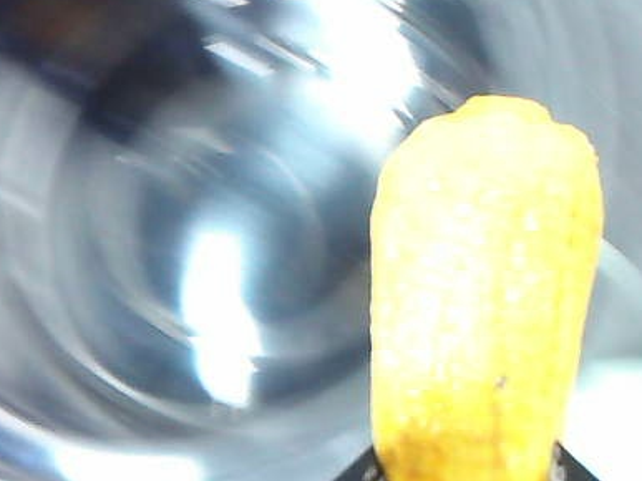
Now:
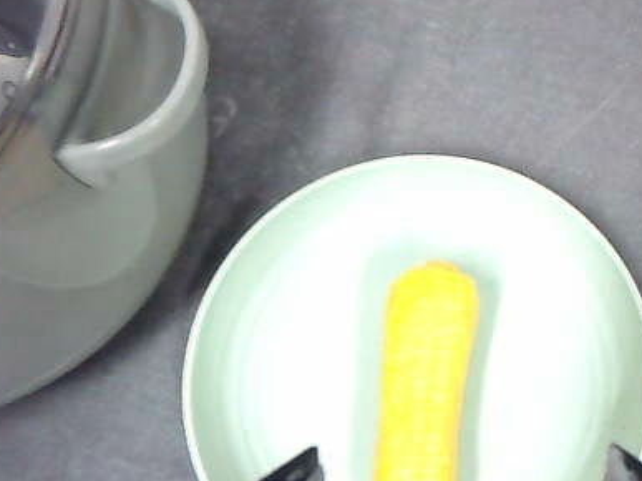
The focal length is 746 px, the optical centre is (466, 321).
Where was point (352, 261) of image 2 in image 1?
[631, 453]
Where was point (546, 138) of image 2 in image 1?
out of view
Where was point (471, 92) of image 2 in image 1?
out of view
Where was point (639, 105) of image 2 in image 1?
out of view
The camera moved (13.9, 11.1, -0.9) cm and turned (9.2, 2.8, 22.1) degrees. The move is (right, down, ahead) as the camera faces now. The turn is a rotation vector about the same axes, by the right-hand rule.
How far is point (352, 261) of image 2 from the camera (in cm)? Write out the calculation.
Match in image 1: (631, 453)
Lens distortion: small
Without the rotation = (631, 453) rotated by (-9.2, -2.8, -22.1) degrees = (660, 508)
Shift in x = 660 - 352 = 308 px
Pixels from centre = 660 - 466 = 194 px
Depth = (focal length · move right - pixels from centre · move ahead) / shift = (746 · 13.9 - 194 · (-0.9)) / 308 = (10369.4 - (-174.6)) / 308 = 10544 / 308 = 34.2 cm
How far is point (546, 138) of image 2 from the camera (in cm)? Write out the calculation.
Match in image 1: out of view, so can't triangulate
Estimated depth ≈ 36.8 cm
